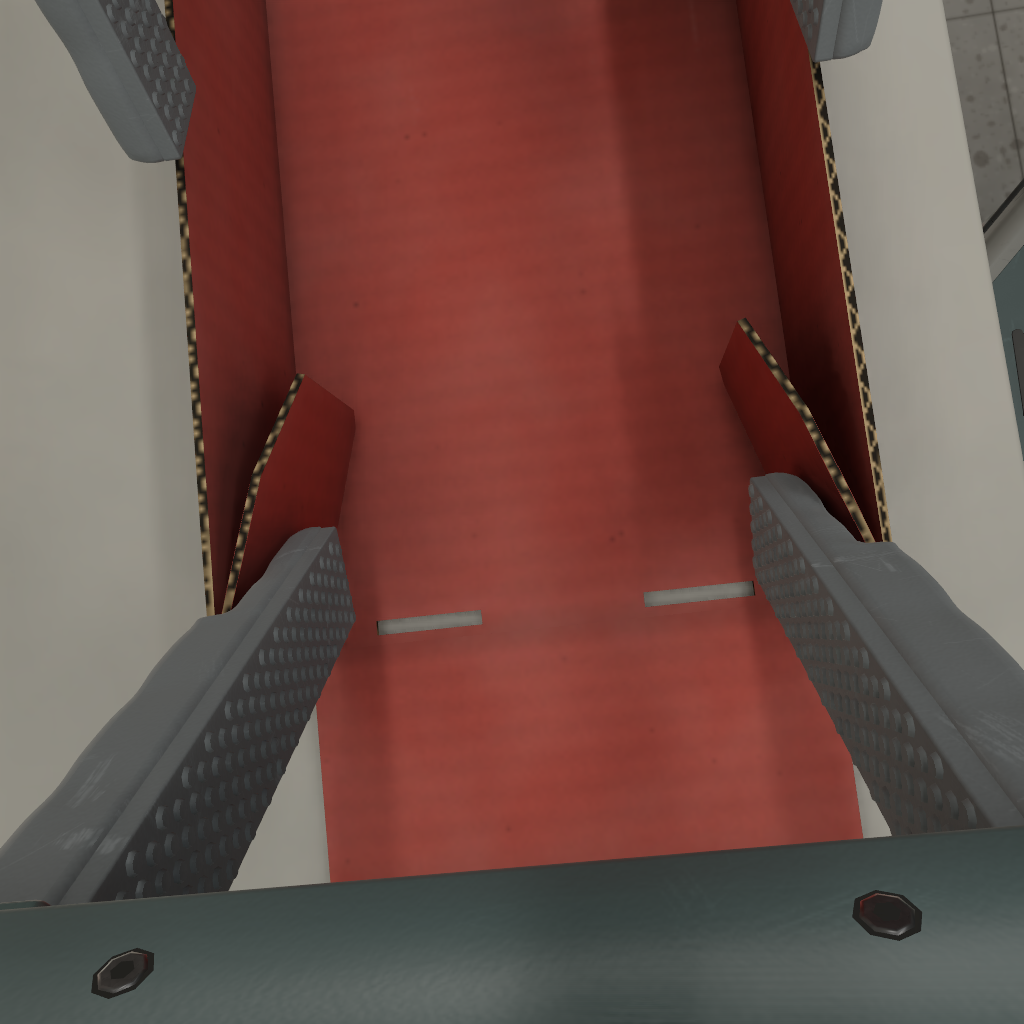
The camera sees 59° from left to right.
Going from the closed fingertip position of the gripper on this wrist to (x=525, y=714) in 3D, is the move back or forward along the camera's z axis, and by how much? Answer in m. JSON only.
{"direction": "forward", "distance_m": 0.025}

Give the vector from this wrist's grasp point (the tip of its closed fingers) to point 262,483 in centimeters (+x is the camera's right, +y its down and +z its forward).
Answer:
(-5.9, -1.5, -2.0)

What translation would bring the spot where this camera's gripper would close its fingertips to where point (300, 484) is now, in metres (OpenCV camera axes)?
(-0.056, -0.015, 0.001)

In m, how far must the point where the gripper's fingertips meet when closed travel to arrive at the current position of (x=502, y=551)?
0.032

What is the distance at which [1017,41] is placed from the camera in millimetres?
1099

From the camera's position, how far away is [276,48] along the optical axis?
0.259m

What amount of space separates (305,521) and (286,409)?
0.032 meters

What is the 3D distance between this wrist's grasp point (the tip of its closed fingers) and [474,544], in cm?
3.6

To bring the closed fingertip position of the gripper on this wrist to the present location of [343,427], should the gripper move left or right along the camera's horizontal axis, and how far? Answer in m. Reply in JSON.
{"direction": "left", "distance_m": 0.051}

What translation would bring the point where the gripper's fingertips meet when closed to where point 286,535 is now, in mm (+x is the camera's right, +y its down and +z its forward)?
(-59, -3, -2)

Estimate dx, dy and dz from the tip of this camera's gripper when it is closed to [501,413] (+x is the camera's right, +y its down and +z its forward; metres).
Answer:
(-0.010, -0.035, 0.034)

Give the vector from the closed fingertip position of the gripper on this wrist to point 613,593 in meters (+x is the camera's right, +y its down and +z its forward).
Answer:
(0.019, 0.012, 0.026)

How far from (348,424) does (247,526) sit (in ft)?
0.193

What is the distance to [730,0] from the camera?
0.247 m

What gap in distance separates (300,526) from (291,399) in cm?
3.2

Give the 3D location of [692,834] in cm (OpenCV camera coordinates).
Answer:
(4.5, 8.0, 22.6)

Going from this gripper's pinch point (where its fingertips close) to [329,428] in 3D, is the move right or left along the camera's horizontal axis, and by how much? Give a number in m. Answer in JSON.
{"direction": "left", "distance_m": 0.052}

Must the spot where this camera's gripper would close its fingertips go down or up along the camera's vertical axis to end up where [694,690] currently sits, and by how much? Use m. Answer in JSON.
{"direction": "down", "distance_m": 0.036}

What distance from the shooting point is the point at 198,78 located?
20.4cm

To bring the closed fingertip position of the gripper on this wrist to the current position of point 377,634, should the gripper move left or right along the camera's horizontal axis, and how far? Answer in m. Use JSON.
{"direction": "left", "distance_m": 0.043}
